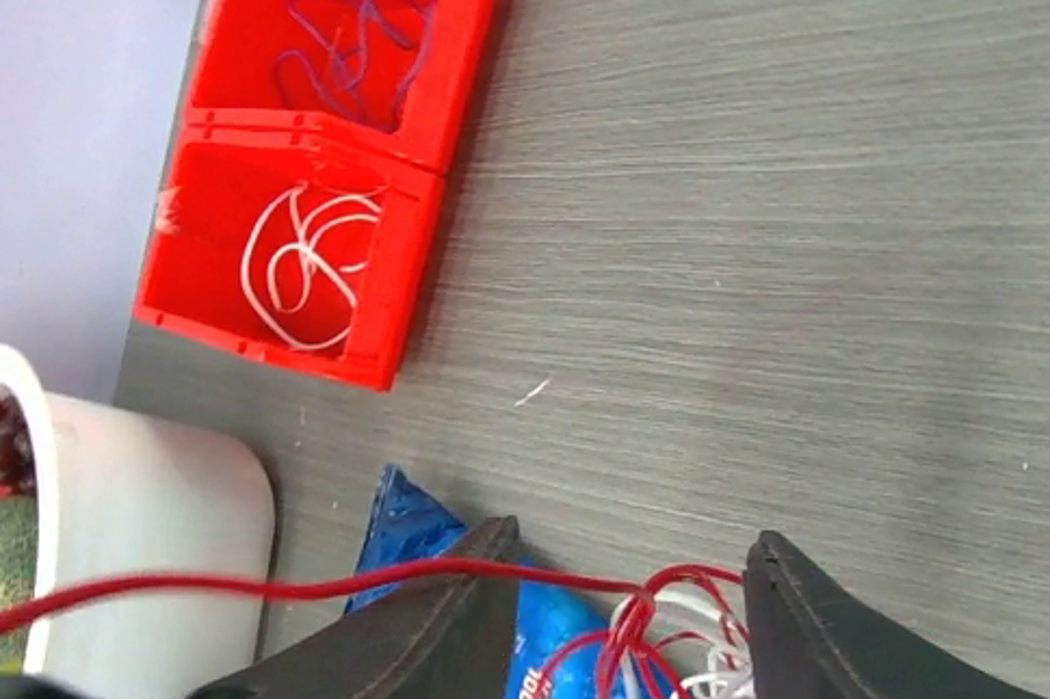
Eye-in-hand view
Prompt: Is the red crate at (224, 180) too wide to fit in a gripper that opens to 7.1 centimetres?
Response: Yes.

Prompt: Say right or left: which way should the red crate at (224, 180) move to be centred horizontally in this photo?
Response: Right.

